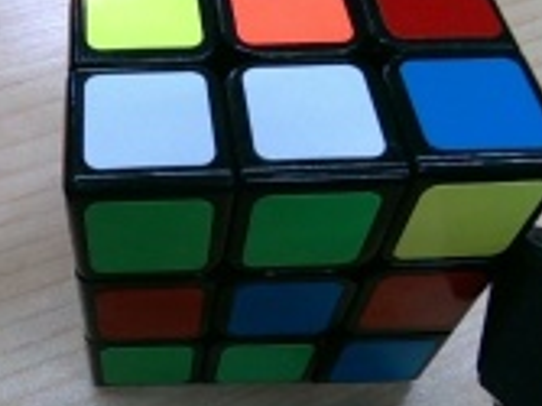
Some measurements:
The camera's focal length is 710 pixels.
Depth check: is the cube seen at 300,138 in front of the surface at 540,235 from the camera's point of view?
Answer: yes
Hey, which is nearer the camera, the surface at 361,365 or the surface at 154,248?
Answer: surface at 154,248
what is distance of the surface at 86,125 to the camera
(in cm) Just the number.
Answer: 6.8
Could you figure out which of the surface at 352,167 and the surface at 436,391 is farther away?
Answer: surface at 436,391
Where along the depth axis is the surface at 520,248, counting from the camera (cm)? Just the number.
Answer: 9.2
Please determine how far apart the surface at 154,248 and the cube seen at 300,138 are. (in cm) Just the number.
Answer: 1.9
